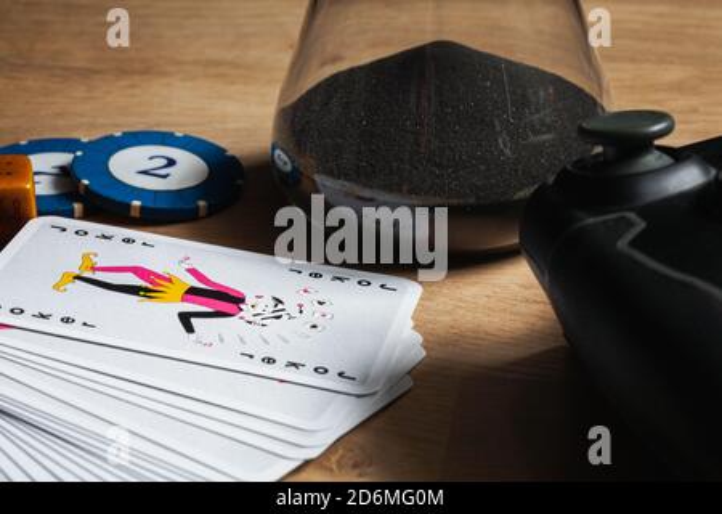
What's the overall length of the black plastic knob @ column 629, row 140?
1.7 centimetres
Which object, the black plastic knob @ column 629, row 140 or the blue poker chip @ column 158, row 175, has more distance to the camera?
the blue poker chip
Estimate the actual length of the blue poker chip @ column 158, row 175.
4.0 centimetres
